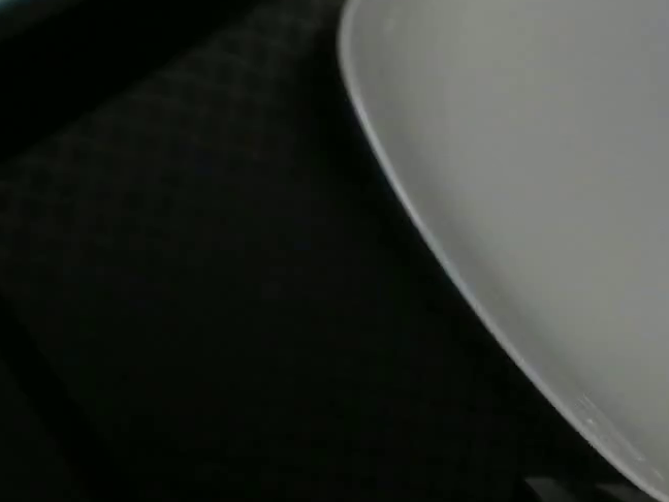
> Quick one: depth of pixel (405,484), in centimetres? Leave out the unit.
31.7
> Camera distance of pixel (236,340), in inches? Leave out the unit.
12.1
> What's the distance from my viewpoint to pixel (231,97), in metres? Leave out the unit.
0.324
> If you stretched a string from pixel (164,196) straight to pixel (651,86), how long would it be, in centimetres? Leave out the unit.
19.1
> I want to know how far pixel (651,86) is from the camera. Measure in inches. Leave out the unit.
14.6
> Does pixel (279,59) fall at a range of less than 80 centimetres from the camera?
Yes
